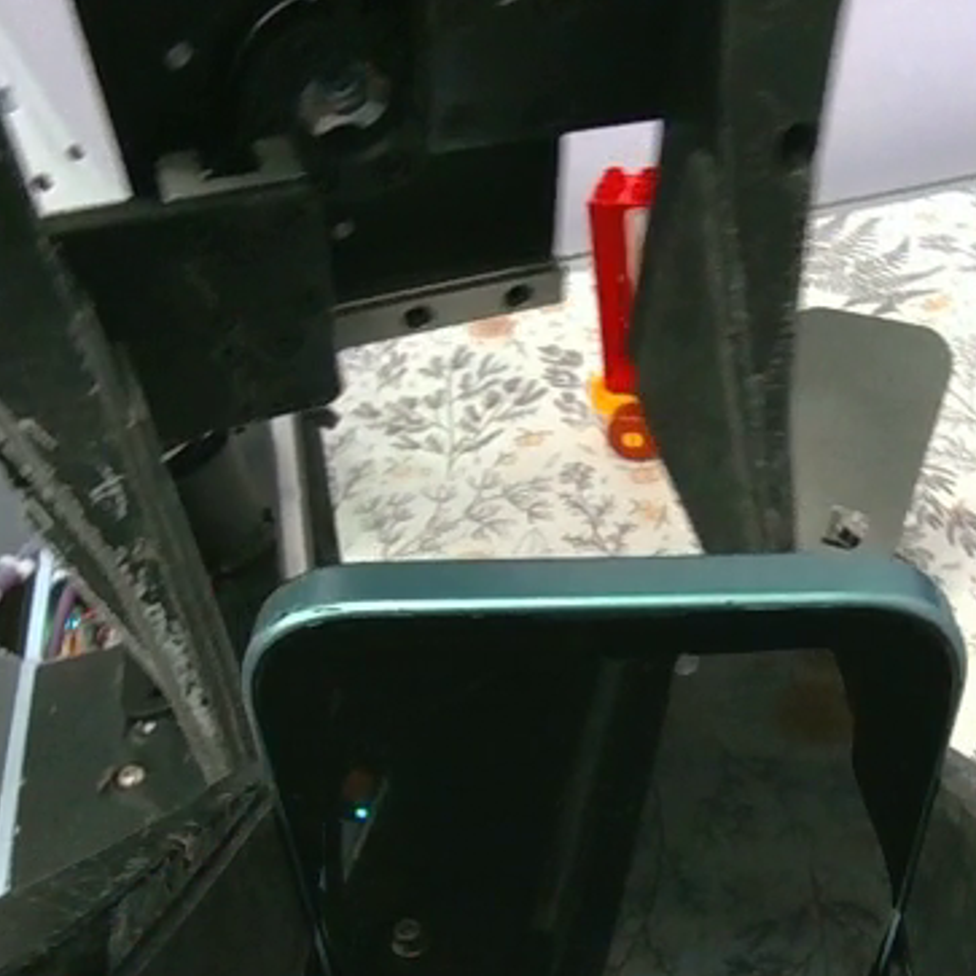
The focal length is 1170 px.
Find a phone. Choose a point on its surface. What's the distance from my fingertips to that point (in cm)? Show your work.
Where the fingertips would meet: pixel (607, 764), depth: about 14.9 cm
Phone: pixel (606, 748), depth: about 11.5 cm
Ahead = object depth - fingertip depth = 11.5 - 14.9 = -3.4 cm
Right of the fingertips: about 0.0 cm
Down from the fingertips: about -0.6 cm
Straight-line distance = sqrt(ahead^2 + right^2 + down^2) = sqrt((-3.4)^2 + 0.0^2 + (-0.6)^2) = 3.5 cm
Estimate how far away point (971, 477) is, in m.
0.547
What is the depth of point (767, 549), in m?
0.187
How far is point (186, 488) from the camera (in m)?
0.487
